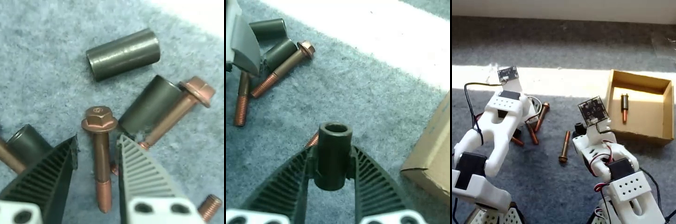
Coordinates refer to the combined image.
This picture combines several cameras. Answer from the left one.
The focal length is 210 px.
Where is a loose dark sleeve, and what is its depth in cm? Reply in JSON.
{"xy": [123, 53], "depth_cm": 10.6}
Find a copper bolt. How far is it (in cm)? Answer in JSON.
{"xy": [99, 140], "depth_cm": 12.3}
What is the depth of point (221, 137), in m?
0.140
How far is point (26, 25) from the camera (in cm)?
11.3
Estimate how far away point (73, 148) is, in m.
0.121
